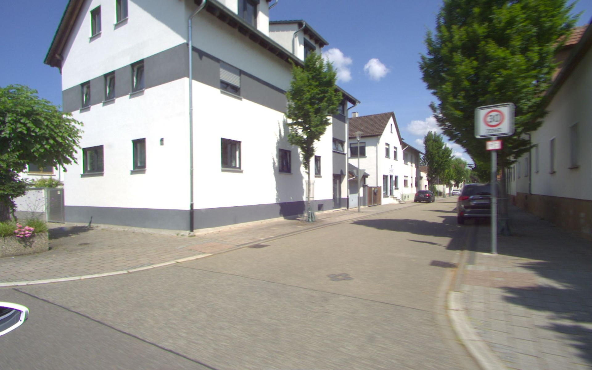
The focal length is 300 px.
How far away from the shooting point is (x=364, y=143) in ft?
99.3

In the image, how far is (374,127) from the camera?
101 feet

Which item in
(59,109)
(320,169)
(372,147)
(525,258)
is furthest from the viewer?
(372,147)

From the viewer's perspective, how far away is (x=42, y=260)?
7.25 m

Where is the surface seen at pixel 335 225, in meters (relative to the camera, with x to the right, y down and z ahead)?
(1.69, 1.46, 13.19)

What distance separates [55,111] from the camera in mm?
9650

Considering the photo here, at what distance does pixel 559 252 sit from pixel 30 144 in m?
13.9

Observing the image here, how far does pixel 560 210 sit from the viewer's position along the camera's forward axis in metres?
10.8

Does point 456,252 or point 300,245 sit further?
point 300,245

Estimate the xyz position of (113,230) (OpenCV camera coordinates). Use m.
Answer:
(-7.18, 1.51, 11.85)

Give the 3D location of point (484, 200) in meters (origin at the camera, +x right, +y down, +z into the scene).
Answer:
(7.24, 0.35, 11.62)

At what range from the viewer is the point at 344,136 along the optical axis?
71.0 feet

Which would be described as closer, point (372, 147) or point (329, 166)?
point (329, 166)

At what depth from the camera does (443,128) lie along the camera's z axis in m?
10.4

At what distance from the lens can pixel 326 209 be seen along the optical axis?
18916 millimetres

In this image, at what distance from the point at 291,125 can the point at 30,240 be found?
9.40 m

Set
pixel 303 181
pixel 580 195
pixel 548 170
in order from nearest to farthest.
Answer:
pixel 580 195 < pixel 548 170 < pixel 303 181

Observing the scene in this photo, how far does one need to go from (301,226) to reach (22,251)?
27.9 feet

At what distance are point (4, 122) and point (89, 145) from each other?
528 cm

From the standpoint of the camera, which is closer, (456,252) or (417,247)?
(456,252)

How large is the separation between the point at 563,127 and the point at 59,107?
16.6 meters

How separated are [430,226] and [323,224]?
4306 millimetres

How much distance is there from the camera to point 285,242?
915cm
